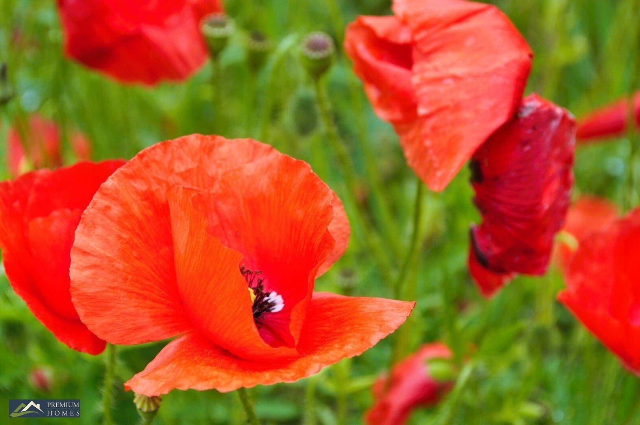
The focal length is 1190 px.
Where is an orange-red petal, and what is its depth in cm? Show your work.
Pixel: (314, 349)
Opposite edges: (127, 387), (409, 313)
Size in the image = √((409 - 127)² + (387 - 313)²) = 292 px
Physical size ≈ 6.2 cm
Depth = focal length · physical size / size in the image = 1190 · 6.2 / 292 = 25.3 cm
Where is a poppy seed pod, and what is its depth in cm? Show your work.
Pixel: (317, 53)
Opposite edges: (315, 77), (319, 31)
Size in the image = √((319 - 315)² + (77 - 31)²) = 46 px
Physical size ≈ 1.4 cm
Depth = focal length · physical size / size in the image = 1190 · 1.4 / 46 = 36.2 cm
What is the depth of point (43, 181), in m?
0.275
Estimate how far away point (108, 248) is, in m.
0.255
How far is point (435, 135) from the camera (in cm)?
30.8
